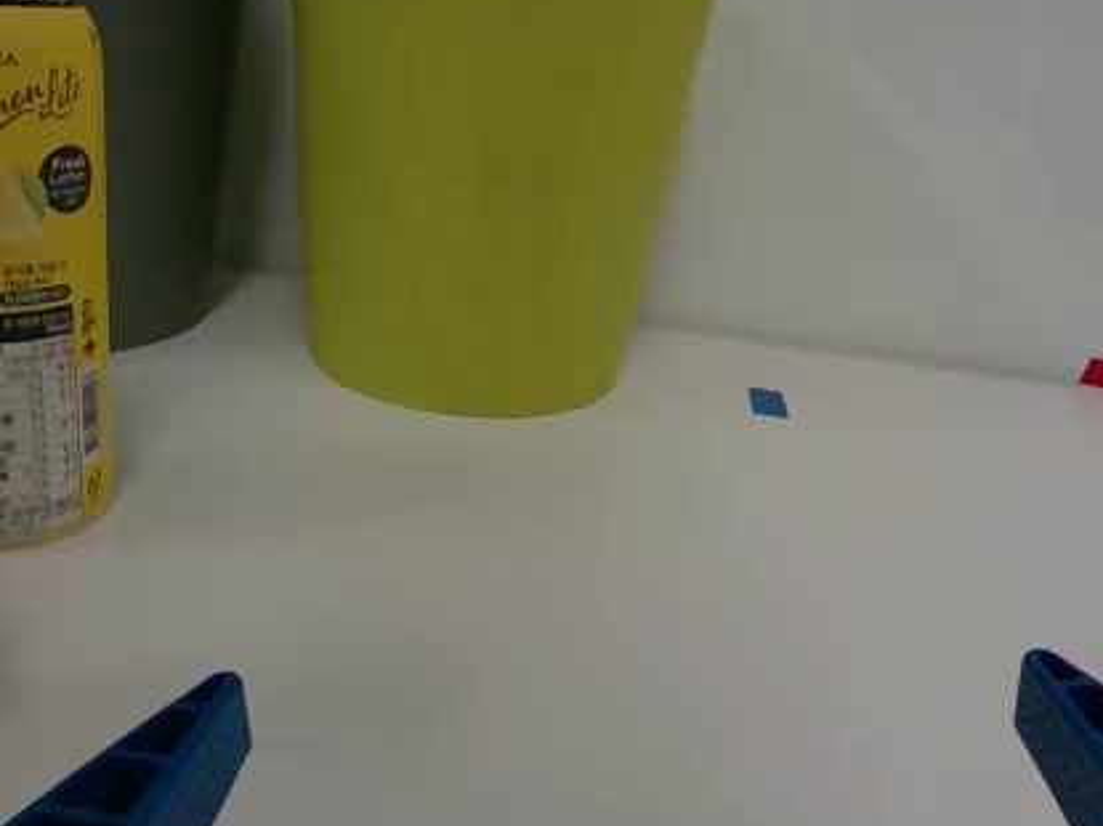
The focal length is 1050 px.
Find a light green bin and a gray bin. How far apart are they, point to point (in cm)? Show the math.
Light green bin: at (493, 120), depth ≈ 41.5 cm
Gray bin: at (126, 46), depth ≈ 42.8 cm
Difference in the image plane ≈ 15.8 cm
Depth difference = 42.8 - 41.5 = 1.3 cm
Distance = sqrt(difference in the image plane^2 + depth difference^2) = sqrt(15.8^2 + 1.3^2) = 15.9 cm
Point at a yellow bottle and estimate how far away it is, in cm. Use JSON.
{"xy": [46, 272], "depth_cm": 29.9}
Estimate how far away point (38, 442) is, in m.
0.316
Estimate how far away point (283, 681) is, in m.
0.289
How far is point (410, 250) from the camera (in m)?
0.441
